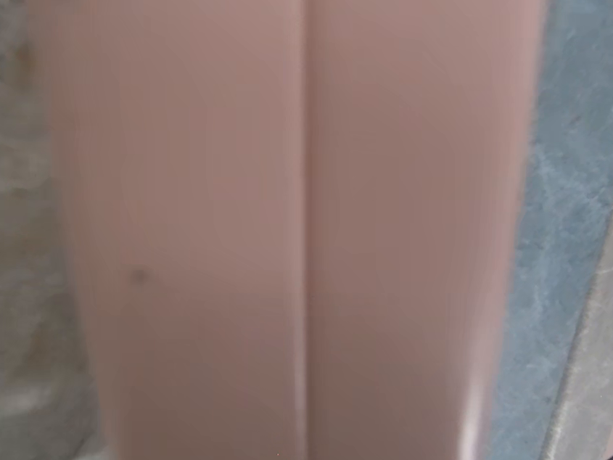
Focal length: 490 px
(1) please estimate depth for the spot at (9, 6)
Solution: approximately 6.7 centimeters
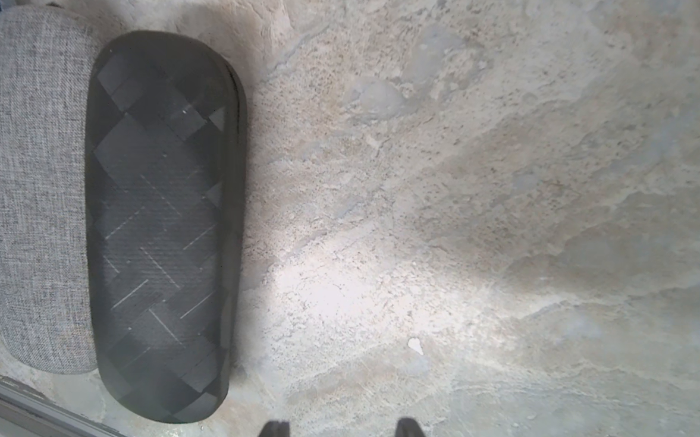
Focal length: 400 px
(2) please estimate depth for the spot at (288, 130)
Solution: approximately 16.8 centimeters
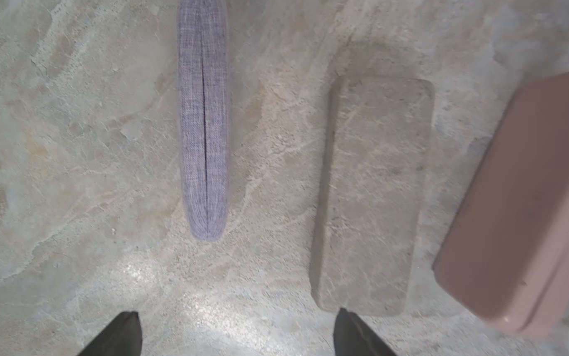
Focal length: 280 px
(3) please estimate depth for the spot at (440, 95)
Solution: approximately 24.1 centimeters
